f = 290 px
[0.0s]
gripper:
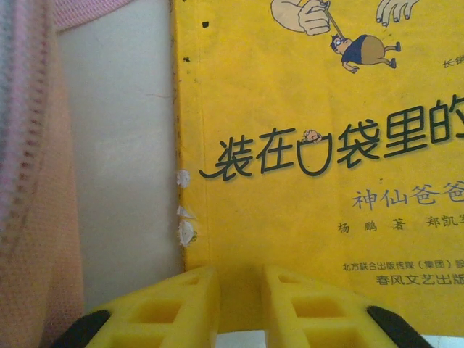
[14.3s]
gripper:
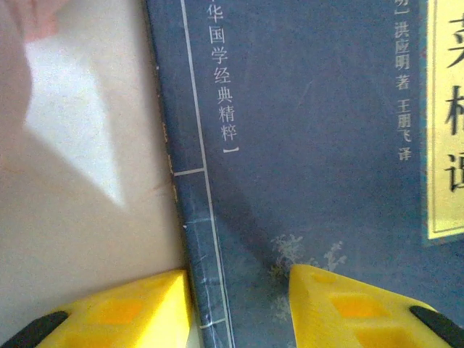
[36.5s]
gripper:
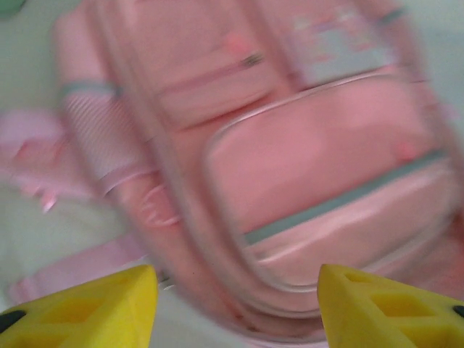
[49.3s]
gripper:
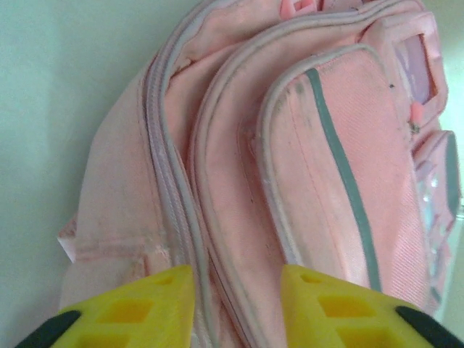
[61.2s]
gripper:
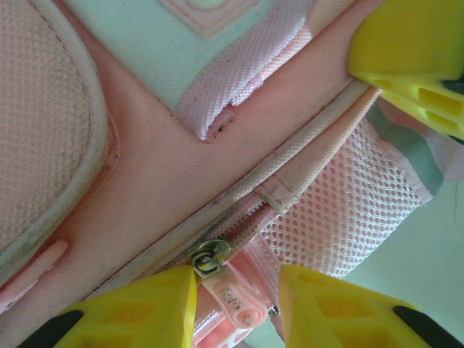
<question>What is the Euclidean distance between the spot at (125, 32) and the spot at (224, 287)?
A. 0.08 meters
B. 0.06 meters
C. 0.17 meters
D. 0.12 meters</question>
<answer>A</answer>
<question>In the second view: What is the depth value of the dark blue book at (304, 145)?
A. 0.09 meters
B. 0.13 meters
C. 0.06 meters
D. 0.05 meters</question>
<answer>A</answer>
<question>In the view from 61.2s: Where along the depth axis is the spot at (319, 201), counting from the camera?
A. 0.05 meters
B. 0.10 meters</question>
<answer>B</answer>
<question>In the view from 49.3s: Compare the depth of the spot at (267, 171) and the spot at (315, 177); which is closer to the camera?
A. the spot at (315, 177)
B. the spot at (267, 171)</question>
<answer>B</answer>
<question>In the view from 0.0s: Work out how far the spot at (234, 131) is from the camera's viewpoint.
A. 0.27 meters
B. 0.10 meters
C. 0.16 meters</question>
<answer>B</answer>
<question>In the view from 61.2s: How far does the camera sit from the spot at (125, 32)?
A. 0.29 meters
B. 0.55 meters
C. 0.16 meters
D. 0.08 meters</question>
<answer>D</answer>
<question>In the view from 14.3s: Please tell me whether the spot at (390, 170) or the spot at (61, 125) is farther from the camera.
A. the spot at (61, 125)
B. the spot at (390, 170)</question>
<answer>B</answer>
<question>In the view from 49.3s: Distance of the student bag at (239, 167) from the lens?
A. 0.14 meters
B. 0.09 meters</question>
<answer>A</answer>
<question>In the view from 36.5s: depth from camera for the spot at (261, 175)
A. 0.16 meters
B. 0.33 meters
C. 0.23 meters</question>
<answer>C</answer>
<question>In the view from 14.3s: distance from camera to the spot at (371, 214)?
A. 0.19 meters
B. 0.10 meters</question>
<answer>B</answer>
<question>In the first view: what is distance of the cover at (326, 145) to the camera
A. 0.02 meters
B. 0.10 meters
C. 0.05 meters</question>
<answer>B</answer>
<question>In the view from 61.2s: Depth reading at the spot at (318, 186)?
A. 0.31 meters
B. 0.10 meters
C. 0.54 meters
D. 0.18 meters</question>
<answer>B</answer>
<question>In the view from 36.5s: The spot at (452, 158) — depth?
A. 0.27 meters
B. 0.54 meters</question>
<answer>A</answer>
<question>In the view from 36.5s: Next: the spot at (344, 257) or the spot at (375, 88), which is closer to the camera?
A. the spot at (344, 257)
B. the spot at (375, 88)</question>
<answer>A</answer>
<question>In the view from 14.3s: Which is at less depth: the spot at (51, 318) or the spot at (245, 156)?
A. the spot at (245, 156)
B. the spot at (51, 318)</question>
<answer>B</answer>
